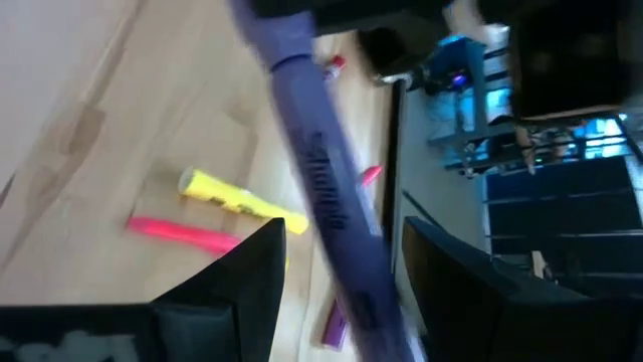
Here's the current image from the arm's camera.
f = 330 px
### With depth held fixed, what translation aligns the gripper with the purple-blue marker @ (279, 35)?
Move the gripper 21mm to the left and 60mm up.

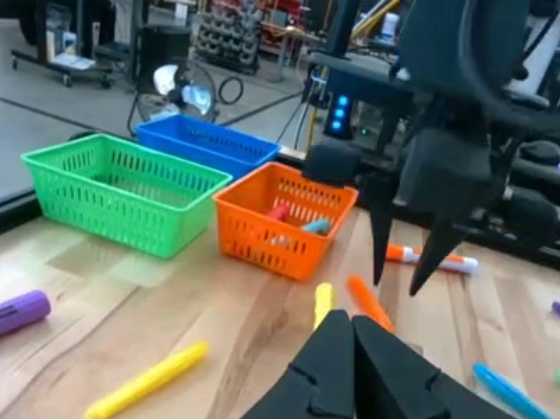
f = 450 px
### With depth held fixed, what translation aligns the gripper with the blue marker @ (492, 380)?
Move the gripper 127mm to the right and 156mm down.

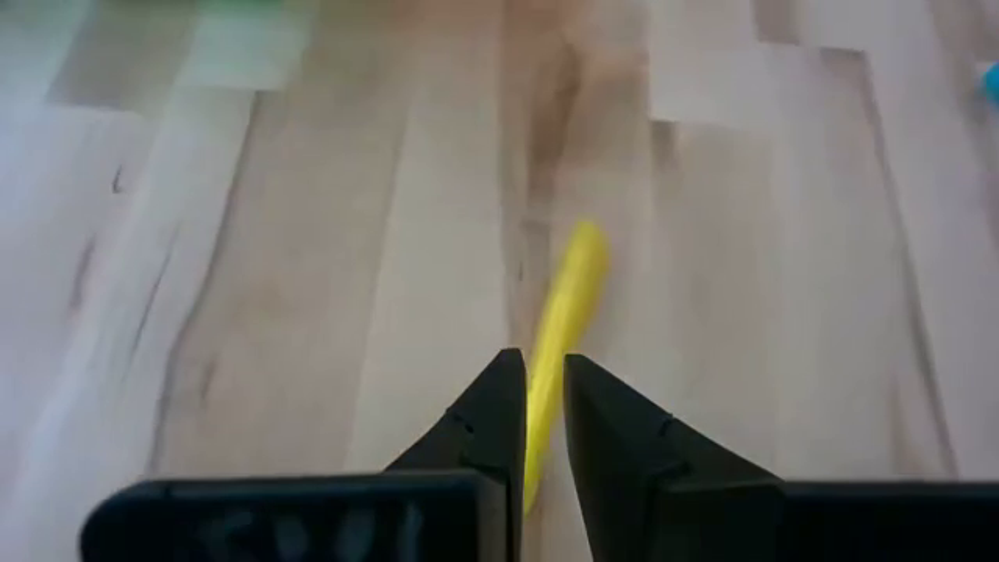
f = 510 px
### With depth held fixed, what translation aligns the gripper with the yellow marker?
Move the gripper 11mm to the right and 0mm up.

